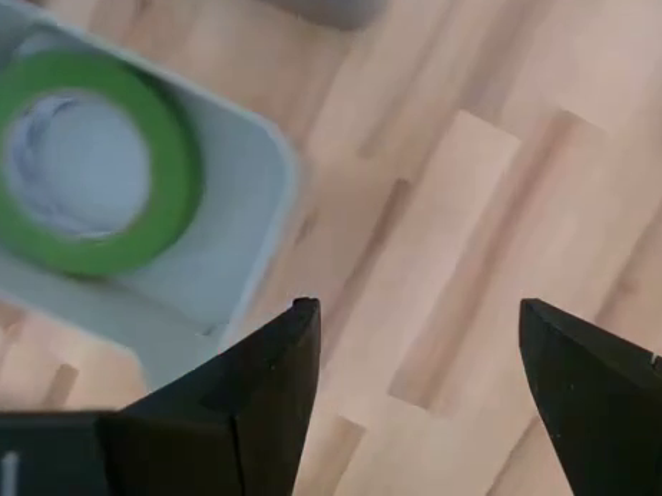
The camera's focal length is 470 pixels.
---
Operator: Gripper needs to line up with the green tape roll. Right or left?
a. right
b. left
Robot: b. left
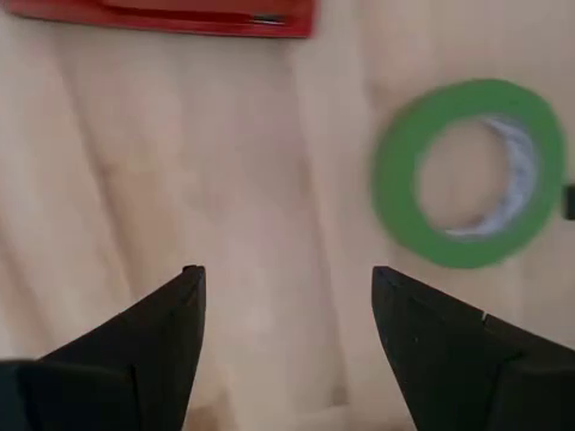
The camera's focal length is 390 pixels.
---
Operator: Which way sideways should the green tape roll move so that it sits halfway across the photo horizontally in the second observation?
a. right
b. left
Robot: b. left
